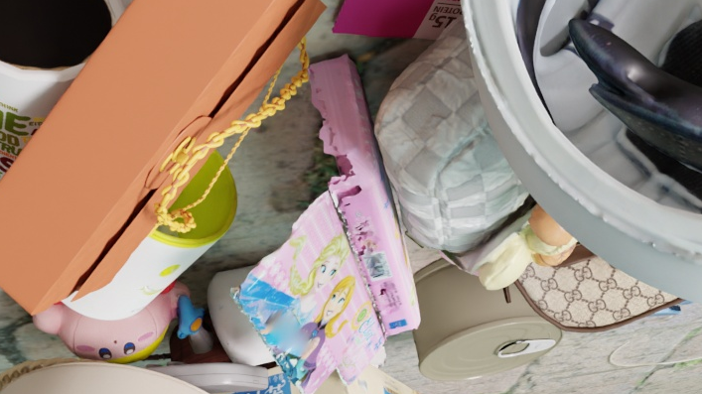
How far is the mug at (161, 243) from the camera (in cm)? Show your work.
Edge pixels: (86, 317), (232, 174)
True size ≈ 12.1 cm
Apparent size = √((232 − 86)² + (317 − 174)²) = 204 px
Focal length ≈ 910 px
Distance = focal length × true size / apparent size = 910 × 12.1 / 204 = 54.0 cm
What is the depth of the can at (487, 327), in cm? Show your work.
Edge pixels: (412, 333), (562, 332)
True size ≈ 13.2 cm
Apparent size = √((562 − 412)² + (333 − 332)²) = 150 px
Distance = focal length × true size / apparent size = 910 × 13.2 / 150 = 80.1 cm
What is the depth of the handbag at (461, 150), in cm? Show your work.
Edge pixels: (406, 68), (515, 280)
True size ≈ 13.0 cm
Apparent size = √((515 − 406)² + (280 − 68)²) = 238 px
Distance = focal length × true size / apparent size = 910 × 13.0 / 238 = 49.7 cm
